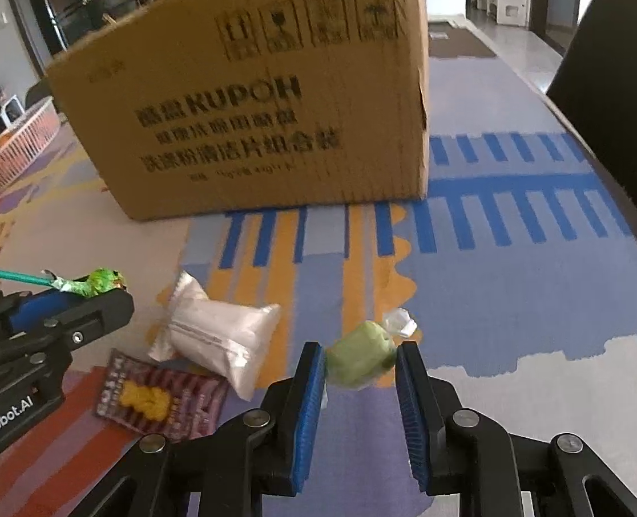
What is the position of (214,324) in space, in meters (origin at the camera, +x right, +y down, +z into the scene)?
(-0.051, 0.031, 0.164)

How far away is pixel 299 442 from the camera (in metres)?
0.069

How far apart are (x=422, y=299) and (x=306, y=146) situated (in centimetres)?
10.6

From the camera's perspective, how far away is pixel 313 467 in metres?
0.137

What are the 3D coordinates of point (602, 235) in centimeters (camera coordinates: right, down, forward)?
(18.0, -1.5, 17.1)

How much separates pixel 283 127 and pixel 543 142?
211mm

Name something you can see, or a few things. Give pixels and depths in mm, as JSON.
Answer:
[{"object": "white snack packet", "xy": [221, 330], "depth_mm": 162}, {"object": "pale green wrapped candy", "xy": [362, 359], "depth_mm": 114}, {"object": "dark Costa Coffee packet", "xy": [161, 401], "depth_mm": 160}, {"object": "large open-topped Kupoh cardboard box", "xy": [263, 93], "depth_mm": 166}]

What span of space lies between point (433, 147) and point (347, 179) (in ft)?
0.302

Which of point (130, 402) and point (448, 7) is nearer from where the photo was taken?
point (130, 402)

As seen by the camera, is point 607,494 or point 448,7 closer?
point 607,494

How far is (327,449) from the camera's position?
141mm

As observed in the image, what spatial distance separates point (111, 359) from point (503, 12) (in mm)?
3803

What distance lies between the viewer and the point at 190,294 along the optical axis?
18.0 cm

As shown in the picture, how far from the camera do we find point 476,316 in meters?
0.164

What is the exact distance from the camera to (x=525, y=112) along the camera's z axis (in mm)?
266

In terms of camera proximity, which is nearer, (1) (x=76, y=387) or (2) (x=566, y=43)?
(1) (x=76, y=387)

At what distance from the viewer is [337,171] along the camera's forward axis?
204 millimetres

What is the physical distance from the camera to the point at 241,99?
170 mm
